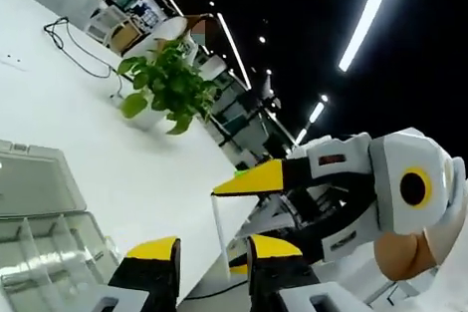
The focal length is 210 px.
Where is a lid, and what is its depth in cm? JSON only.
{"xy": [40, 190], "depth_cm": 20.5}
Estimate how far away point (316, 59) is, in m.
3.296
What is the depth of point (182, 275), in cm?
35.8
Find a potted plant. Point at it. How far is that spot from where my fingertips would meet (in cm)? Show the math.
Where the fingertips would meet: at (217, 243), depth ≈ 11.6 cm
Potted plant: at (168, 86), depth ≈ 62.4 cm
Ahead = object depth − fingertip depth = 62.4 − 11.6 = 50.8 cm
Right of the fingertips ≈ -13.8 cm
Down from the fingertips ≈ -24.1 cm
Straight-line distance = √(ahead² + right² + down²) = √(50.8² + (-13.8)² + (-24.1)²) = 57.9 cm
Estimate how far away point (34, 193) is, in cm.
19.1
